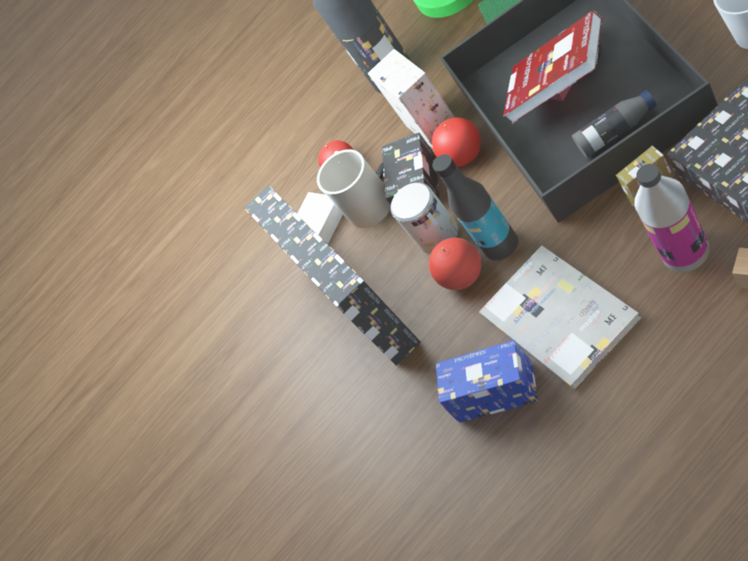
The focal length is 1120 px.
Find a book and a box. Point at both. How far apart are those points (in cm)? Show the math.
Book: at (554, 66), depth ≈ 180.7 cm
Box: at (321, 215), depth ≈ 198.1 cm
Offset across the image ≈ 44.6 cm
Depth offset = 198.1 − 180.7 = 17.4 cm
Straight-line distance = √(offset across the image² + depth offset²) = √(44.6² + 17.4²) = 47.9 cm
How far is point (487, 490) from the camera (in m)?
1.60
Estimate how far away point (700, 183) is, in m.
1.66
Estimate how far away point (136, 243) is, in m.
2.23
